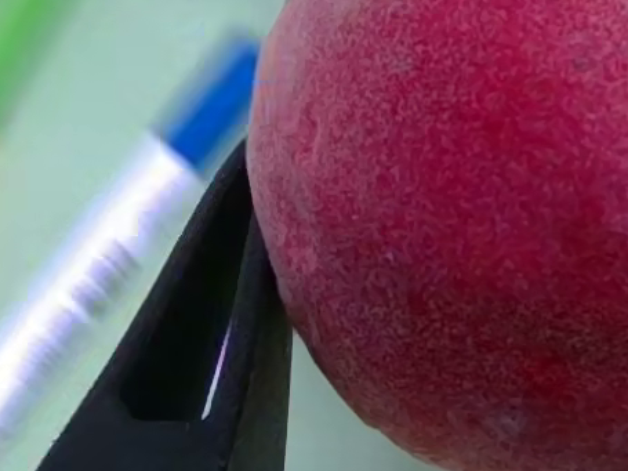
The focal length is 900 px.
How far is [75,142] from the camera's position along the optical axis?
0.28 meters

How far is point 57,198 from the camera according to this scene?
0.921 ft

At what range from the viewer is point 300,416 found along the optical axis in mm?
244

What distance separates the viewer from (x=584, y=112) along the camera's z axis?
7.3cm

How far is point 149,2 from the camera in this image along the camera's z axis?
0.963 feet

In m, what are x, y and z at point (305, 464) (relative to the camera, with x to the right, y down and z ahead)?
(-0.001, 0.059, 0.240)

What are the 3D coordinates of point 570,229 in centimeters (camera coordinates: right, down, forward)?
(2.2, 0.0, 7.5)

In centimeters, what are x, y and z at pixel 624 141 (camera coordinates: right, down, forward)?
(2.6, -0.8, 7.3)

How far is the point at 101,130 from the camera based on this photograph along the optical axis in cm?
28.4

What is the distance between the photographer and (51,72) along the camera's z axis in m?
0.29

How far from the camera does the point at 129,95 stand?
0.28 meters

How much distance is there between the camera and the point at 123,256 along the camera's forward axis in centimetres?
25.8
